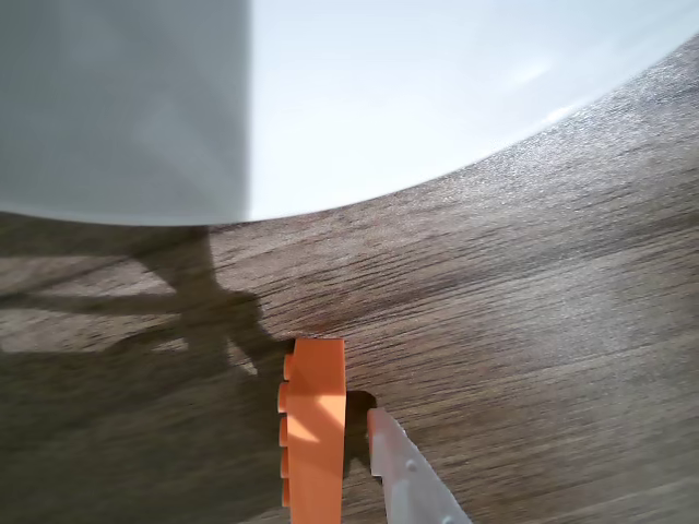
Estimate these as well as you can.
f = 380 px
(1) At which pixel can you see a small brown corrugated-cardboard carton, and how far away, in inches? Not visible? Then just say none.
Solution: none
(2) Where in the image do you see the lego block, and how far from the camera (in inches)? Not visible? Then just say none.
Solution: (316, 430), 3.2 inches
